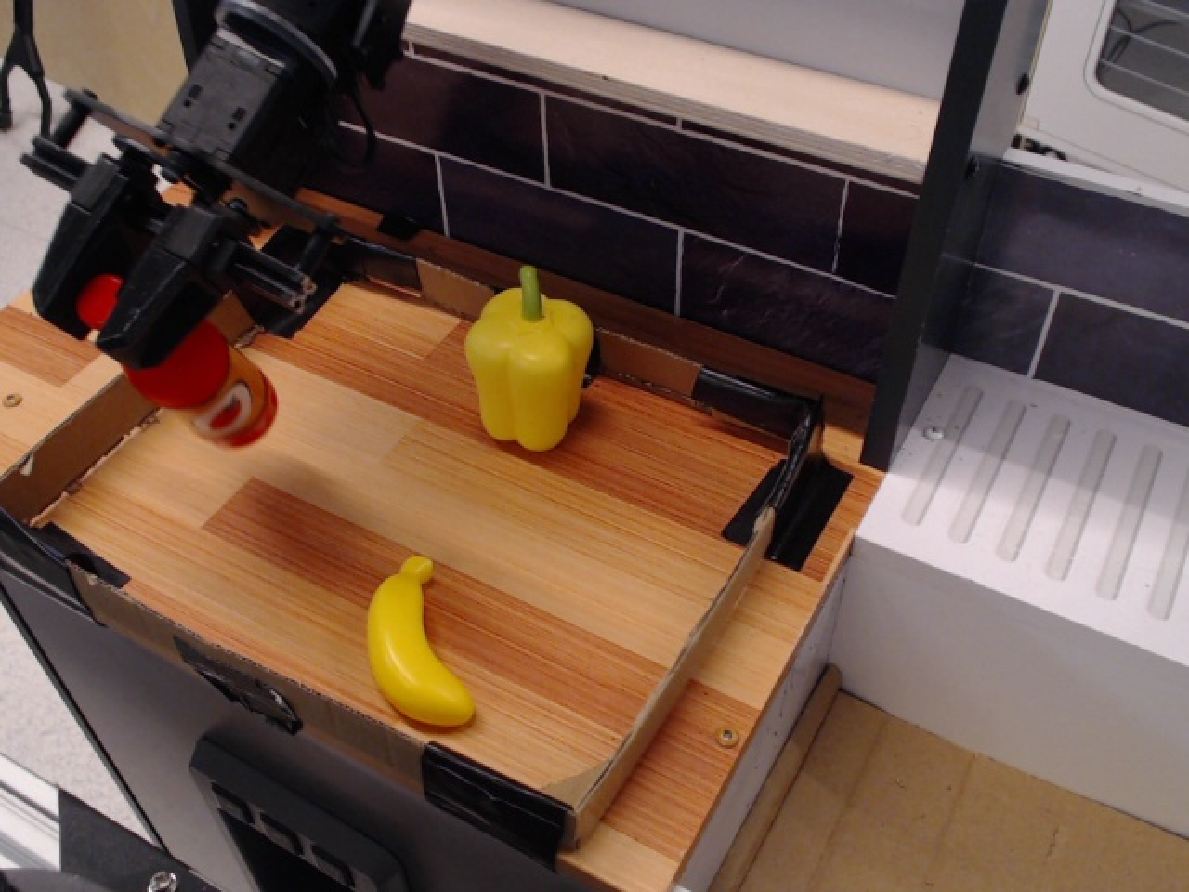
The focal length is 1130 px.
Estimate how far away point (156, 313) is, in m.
0.326
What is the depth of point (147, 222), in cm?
33.9
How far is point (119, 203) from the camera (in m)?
0.335
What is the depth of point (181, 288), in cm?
32.7
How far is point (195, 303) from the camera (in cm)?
34.8
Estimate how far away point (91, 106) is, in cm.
34.5
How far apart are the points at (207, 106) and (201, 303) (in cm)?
5.9
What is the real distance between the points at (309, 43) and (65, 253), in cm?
9.5
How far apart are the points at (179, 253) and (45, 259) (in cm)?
4.1
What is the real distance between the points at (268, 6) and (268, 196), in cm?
6.0
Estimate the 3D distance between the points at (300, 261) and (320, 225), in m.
0.012
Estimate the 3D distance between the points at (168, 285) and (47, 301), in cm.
3.7
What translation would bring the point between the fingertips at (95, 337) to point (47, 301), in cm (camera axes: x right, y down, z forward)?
-0.9, -0.9, -1.1
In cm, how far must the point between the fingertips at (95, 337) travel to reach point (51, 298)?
1.7
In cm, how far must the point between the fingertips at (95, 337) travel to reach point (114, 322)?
1.8
